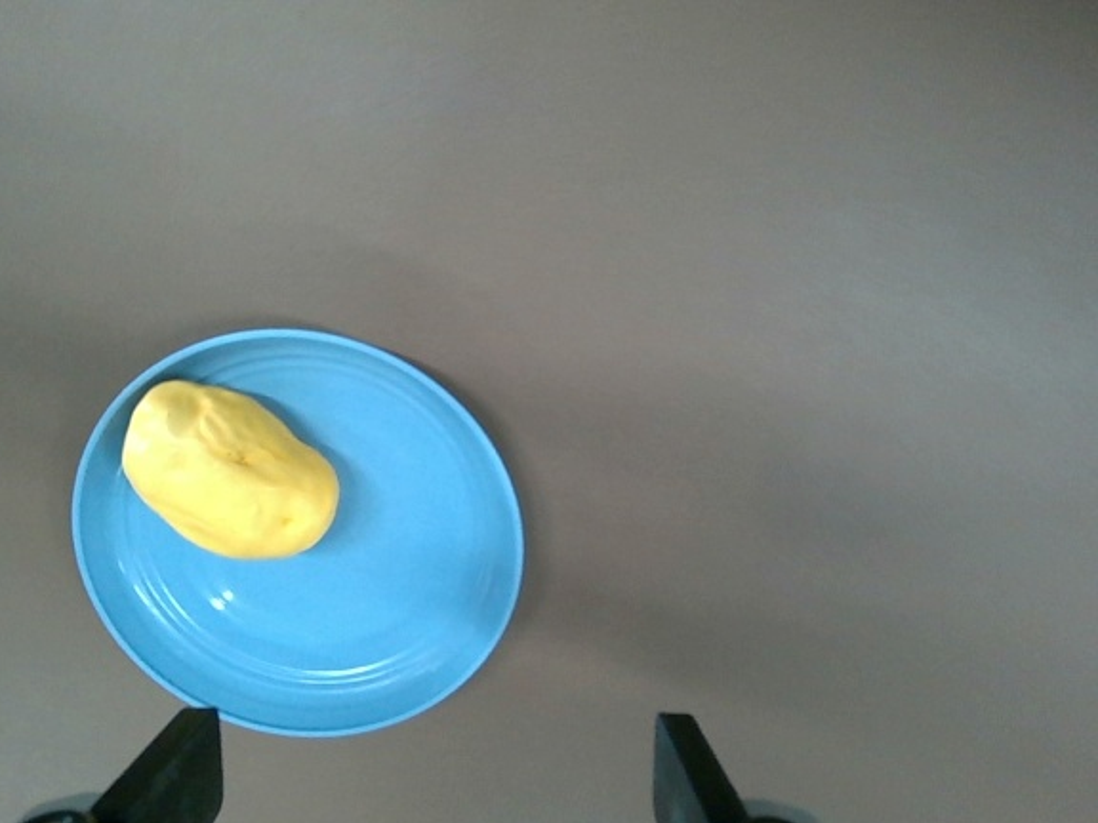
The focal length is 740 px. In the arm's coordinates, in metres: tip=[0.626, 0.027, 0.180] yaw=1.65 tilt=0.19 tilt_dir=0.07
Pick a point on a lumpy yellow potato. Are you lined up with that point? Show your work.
Lumpy yellow potato: pixel (214, 461)
Spot straight below the gripper: (464, 480)
Offset right in the picture: about -0.095 m
Offset up in the picture: about 0.023 m
Picture right, in the arm's axes = (cos(yaw), sin(yaw)) = (cos(1.65), sin(1.65)) = (-0.079, 0.997)
Picture up, in the arm's axes = (-sin(yaw), cos(yaw)) = (-0.997, -0.079)
Move = offset right * picture right + offset up * picture up = -0.095 * (-0.079, 0.997) + 0.023 * (-0.997, -0.079) = (-0.015, -0.097) m
Goal = tip + move = (0.626, 0.027) + (-0.015, -0.097) = (0.611, -0.070) m
Distance to move = sqrt((-0.015)^2 + (-0.097)^2) = 0.098 m
Lined up (within 0.02 m)? 0.098 >= 0.02, so no
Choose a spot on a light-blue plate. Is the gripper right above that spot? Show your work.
Light-blue plate: pixel (345, 637)
Spot straight below the gripper: (464, 480)
Offset right in the picture: about -0.059 m
Offset up in the picture: about -0.081 m
Picture right, in the arm's axes = (cos(yaw), sin(yaw)) = (cos(1.65), sin(1.65)) = (-0.079, 0.997)
Picture up, in the arm's axes = (-sin(yaw), cos(yaw)) = (-0.997, -0.079)
Move = offset right * picture right + offset up * picture up = -0.059 * (-0.079, 0.997) + (-0.081) * (-0.997, -0.079) = (0.085, -0.052) m
Goal = tip + move = (0.626, 0.027) + (0.085, -0.052) = (0.711, -0.025) m
Distance to move = sqrt(0.085^2 + (-0.052)^2) = 0.100 m
Lined up (within 0.02 m)? 0.100 >= 0.02, so no
